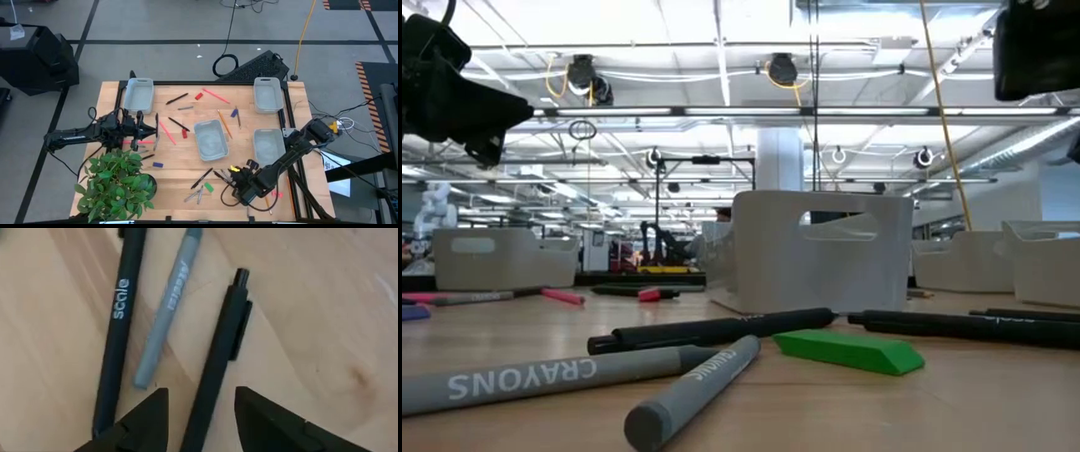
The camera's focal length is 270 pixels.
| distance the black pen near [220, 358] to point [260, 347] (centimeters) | 2.5 |
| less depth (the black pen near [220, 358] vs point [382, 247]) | black pen near [220, 358] |
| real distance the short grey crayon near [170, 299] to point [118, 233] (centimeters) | 4.0 |
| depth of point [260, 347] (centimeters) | 13.6 |
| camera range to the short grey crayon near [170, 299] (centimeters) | 12.3 |
